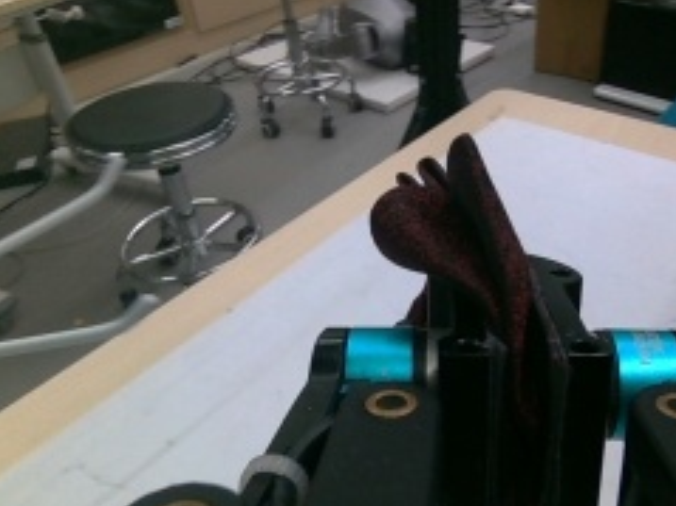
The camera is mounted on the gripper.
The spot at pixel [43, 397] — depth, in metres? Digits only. 0.445
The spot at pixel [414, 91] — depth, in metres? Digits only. 2.285
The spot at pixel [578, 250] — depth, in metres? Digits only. 0.484
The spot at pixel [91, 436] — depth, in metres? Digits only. 0.406
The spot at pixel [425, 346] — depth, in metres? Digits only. 0.086
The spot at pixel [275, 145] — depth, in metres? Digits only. 2.152
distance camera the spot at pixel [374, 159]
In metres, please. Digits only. 1.993
